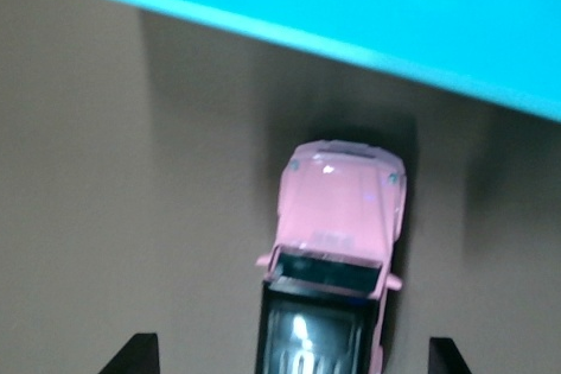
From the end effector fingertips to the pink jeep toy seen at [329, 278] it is 3 centimeters.
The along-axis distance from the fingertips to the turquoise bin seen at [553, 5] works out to 4 centimeters.
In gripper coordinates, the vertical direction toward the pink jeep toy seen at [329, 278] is up.
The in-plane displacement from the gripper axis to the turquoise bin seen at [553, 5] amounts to 10 centimeters to the right and 13 centimeters up.
